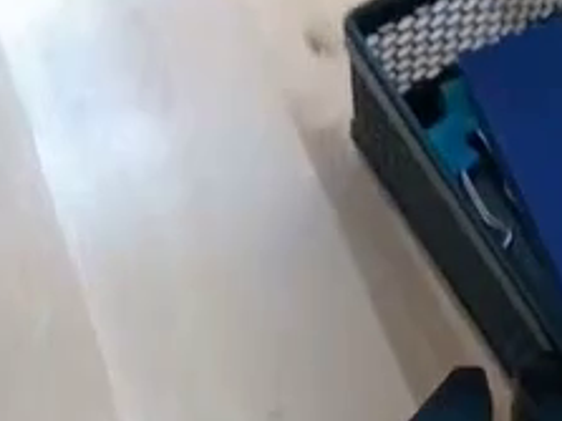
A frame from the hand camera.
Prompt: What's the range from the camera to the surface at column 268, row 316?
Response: 13.8 centimeters

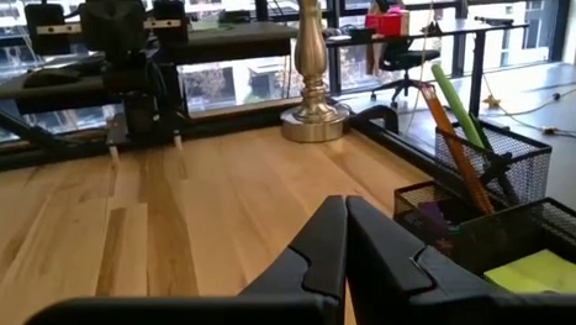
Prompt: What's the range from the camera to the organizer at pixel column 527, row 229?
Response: 35.9 centimeters

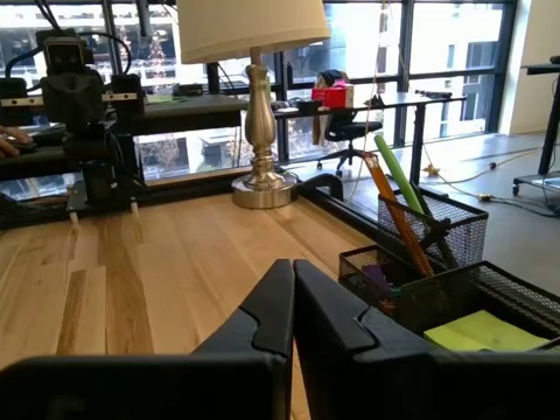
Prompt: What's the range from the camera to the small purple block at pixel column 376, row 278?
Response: 43.9 centimeters

